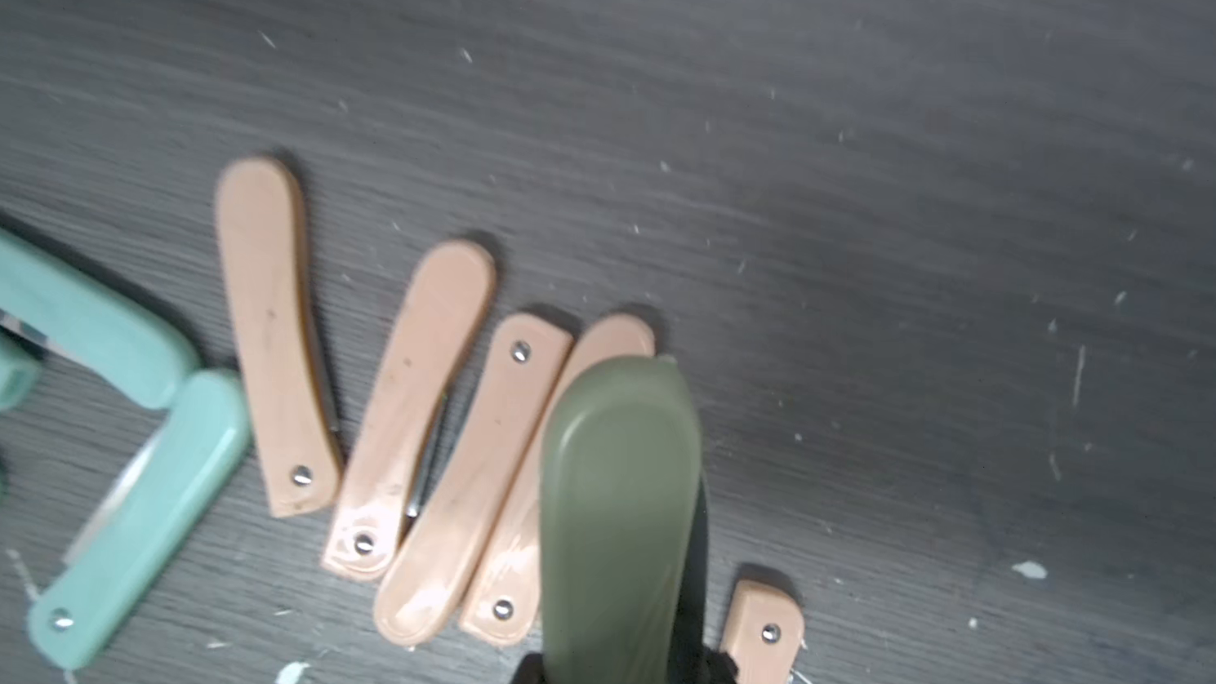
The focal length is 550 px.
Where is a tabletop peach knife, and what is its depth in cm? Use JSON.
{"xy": [454, 275], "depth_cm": 15.5}
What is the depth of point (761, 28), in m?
0.160
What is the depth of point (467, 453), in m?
0.160
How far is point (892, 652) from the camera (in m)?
0.163
